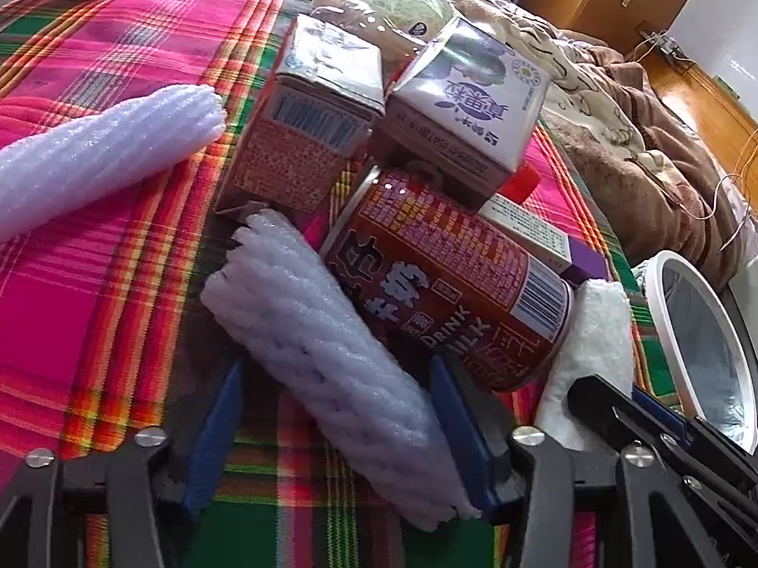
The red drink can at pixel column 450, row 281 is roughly 4 cm across.
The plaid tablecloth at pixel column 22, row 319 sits 10 cm from the camera.
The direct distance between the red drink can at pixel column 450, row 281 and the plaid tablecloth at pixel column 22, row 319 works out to 14 cm.
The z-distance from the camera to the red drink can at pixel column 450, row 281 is 11 cm.
